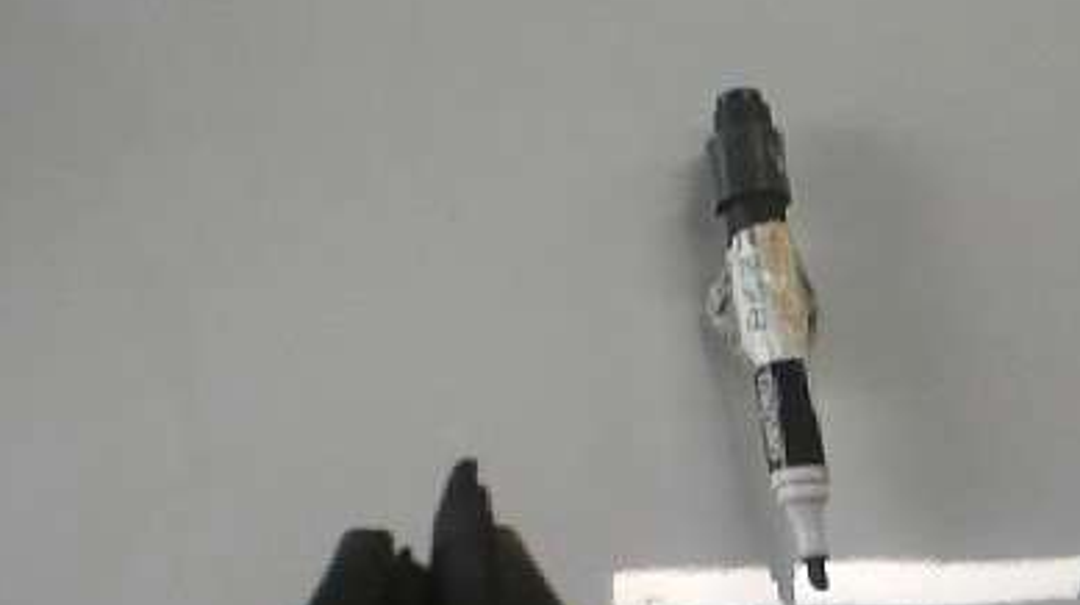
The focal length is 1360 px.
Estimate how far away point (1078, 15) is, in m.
0.405
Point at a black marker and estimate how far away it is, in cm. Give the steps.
Location: (762, 295)
Endpoints: (734, 90), (788, 525)
Span in pixels = sqrt((788 - 734)**2 + (525 - 90)**2) = 438 px
Actual span ~ 12.0 cm
Distance = focal length * actual span / span in pixels = 1360 * 12.0 / 438 = 37.3 cm
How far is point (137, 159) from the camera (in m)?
0.414
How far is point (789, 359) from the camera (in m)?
0.354
